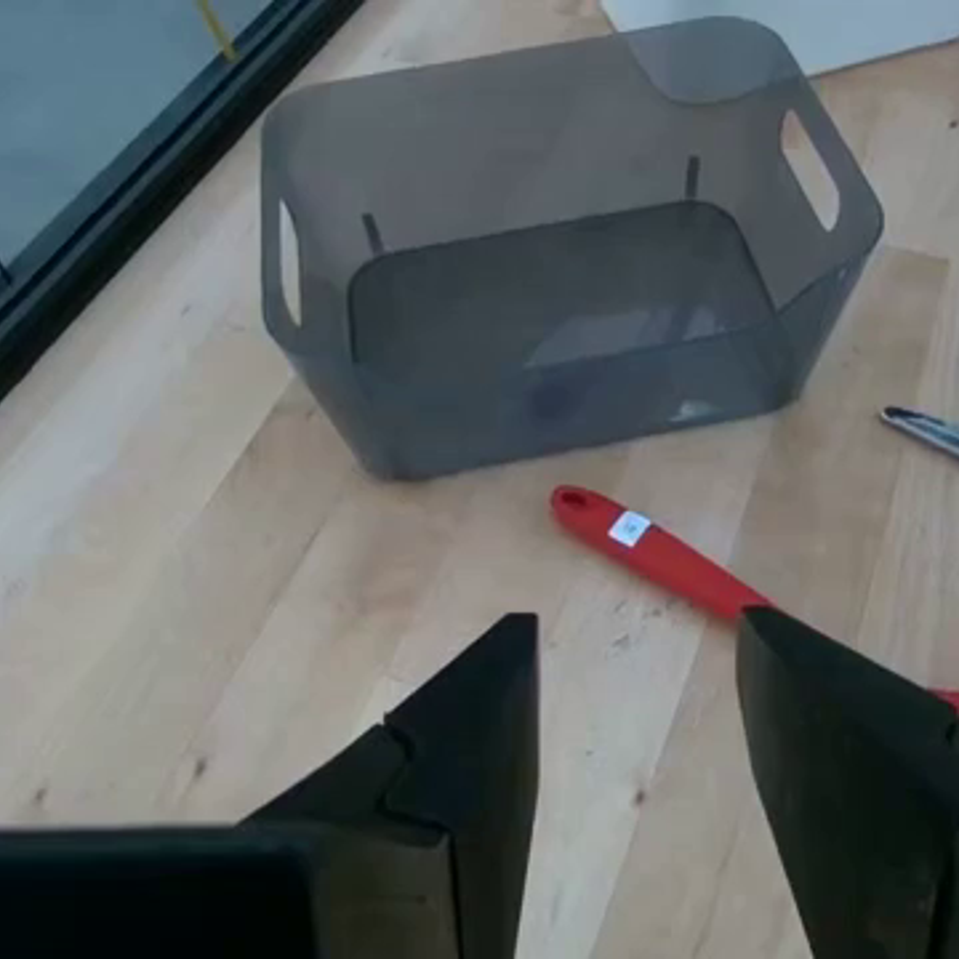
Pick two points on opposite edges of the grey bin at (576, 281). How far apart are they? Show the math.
Real size ~ 19.6 cm
Edges: (264, 300), (870, 192)
Size in pixels = sqrt((870 - 264)**2 + (300 - 192)**2) = 616 px
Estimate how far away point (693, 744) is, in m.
0.26
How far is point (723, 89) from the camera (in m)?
0.34
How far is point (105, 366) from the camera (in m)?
0.36
